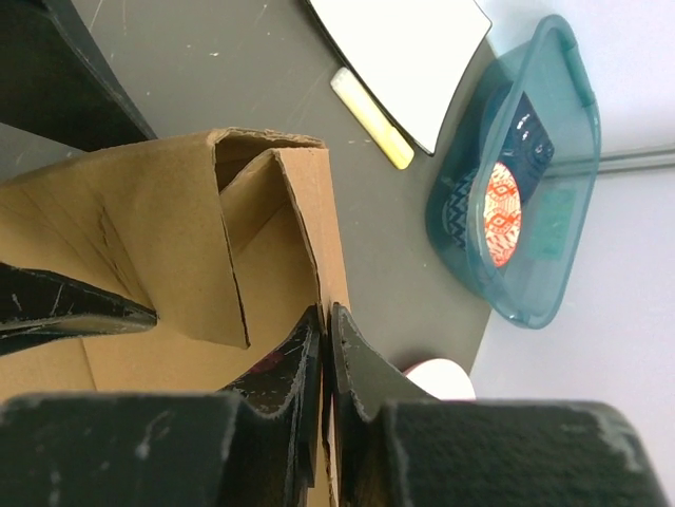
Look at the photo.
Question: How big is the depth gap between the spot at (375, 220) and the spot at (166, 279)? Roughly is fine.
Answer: 11 in.

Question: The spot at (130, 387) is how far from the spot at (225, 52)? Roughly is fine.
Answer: 9 in.

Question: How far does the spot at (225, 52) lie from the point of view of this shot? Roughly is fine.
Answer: 12 in.

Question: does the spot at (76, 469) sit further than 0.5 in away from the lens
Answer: Yes.

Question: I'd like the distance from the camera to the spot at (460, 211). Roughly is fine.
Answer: 17 in.

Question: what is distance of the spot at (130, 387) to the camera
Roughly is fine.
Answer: 9 in.

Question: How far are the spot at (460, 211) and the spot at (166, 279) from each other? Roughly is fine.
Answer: 14 in.

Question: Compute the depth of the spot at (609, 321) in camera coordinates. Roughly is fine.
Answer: 21 in.

